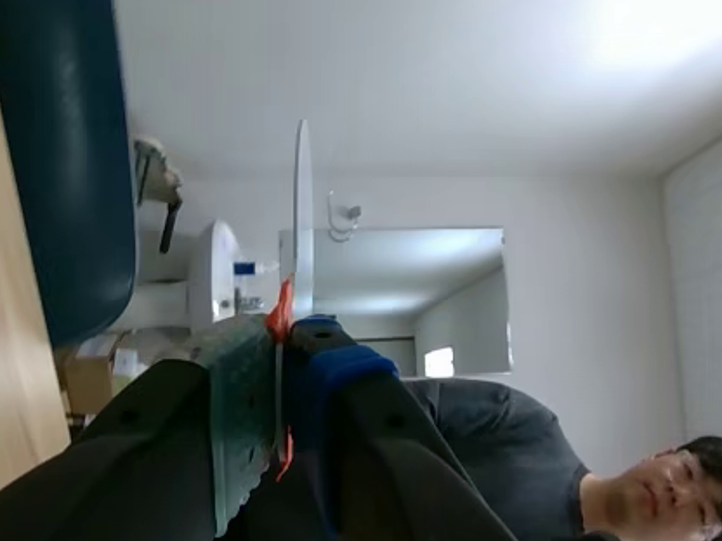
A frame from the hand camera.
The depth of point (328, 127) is 223 cm.
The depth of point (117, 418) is 8 cm.
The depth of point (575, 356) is 256 cm.
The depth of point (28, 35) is 55 cm.
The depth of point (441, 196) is 267 cm.
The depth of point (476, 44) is 176 cm.
